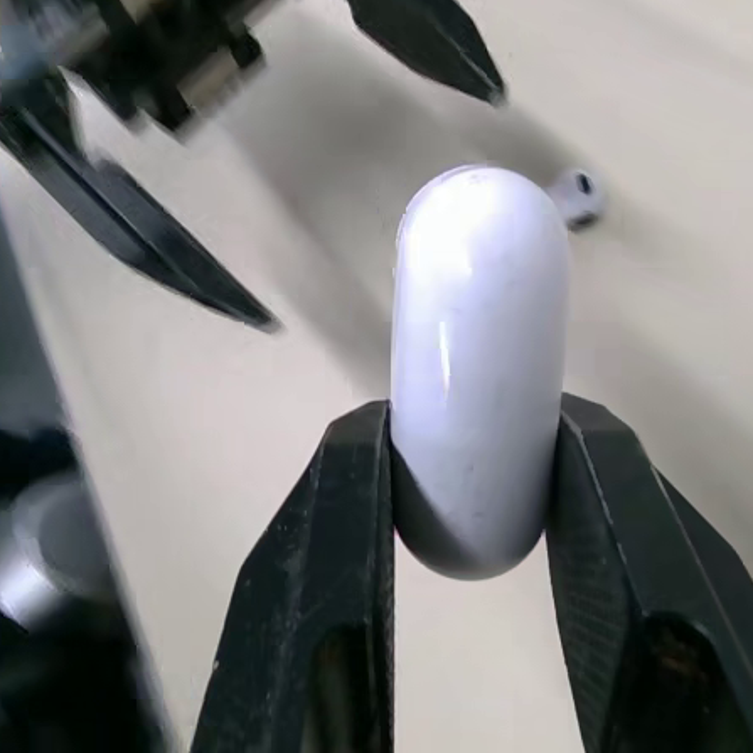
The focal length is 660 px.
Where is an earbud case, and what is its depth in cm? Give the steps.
Position in the image: (475, 332)
Endpoints: (464, 577), (489, 168)
Apparent span = √((489 − 464)² + (577 − 168)²) = 410 px
Actual span ≈ 4.9 cm
Distance from the camera = focal length × actual span ÷ apparent span = 660 × 4.9 ÷ 410 = 7.9 cm
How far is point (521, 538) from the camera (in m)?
0.08
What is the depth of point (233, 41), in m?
0.18
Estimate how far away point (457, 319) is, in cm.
7.4
